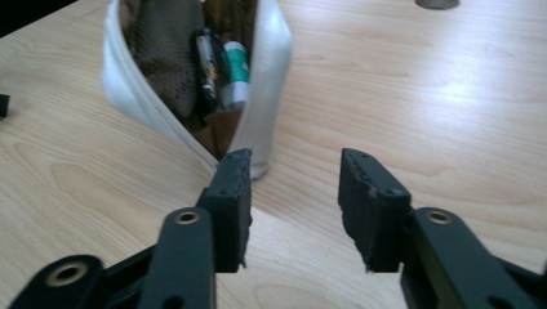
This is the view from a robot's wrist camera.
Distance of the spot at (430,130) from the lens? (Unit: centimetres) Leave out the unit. 21.3
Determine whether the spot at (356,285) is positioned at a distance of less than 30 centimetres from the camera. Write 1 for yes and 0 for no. 1
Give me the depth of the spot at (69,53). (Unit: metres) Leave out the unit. 0.362
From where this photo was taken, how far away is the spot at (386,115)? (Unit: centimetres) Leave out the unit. 22.8
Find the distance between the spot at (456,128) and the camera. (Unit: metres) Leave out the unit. 0.212
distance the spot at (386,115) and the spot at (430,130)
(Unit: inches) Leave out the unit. 1.4
